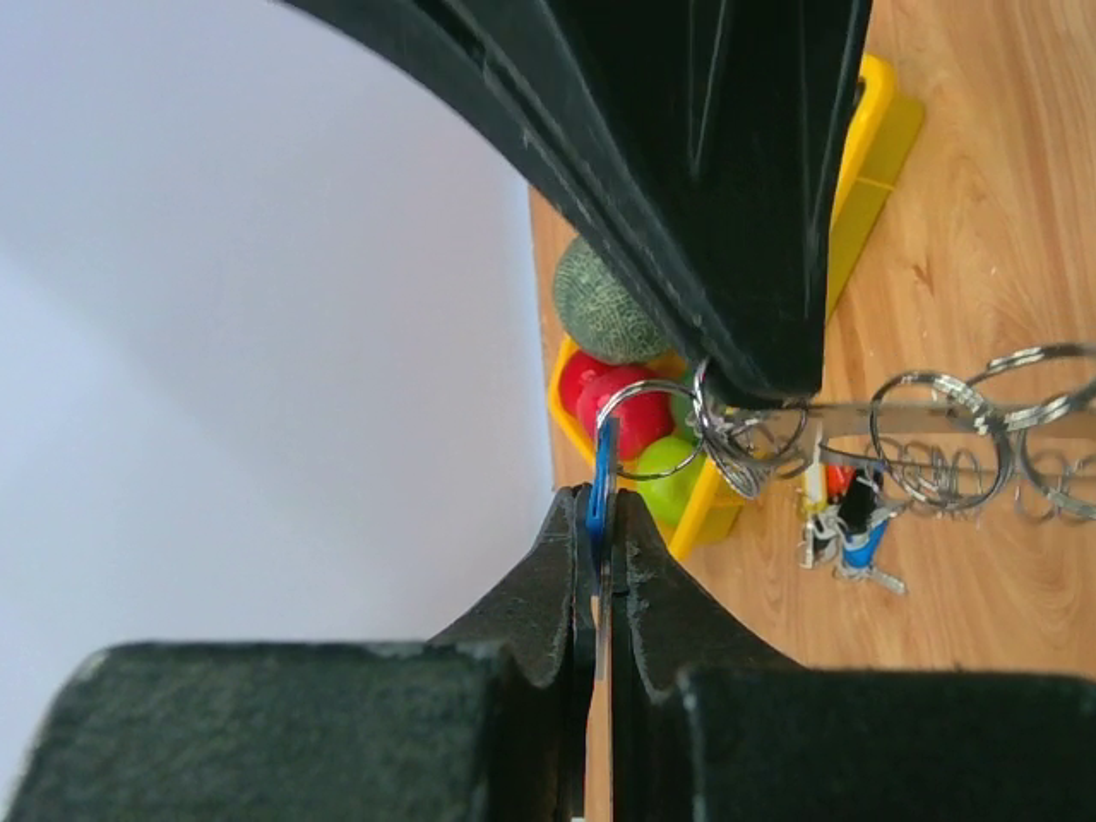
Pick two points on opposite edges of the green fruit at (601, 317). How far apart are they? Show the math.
Actual size ≈ 10.0 cm
Endpoints: (558, 263), (638, 362)
Apparent size = √((638 − 558)² + (362 − 263)²) = 127 px
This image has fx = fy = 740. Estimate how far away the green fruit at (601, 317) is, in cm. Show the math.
Distance = focal length × actual size ÷ apparent size = 740 × 10.0 ÷ 127 = 58.3 cm
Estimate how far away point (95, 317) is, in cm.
67.5
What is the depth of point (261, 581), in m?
0.704
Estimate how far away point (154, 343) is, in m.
0.696
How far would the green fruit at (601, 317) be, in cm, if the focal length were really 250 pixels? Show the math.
Distance = focal length × actual size ÷ apparent size = 250 × 10.0 ÷ 127 = 19.7 cm
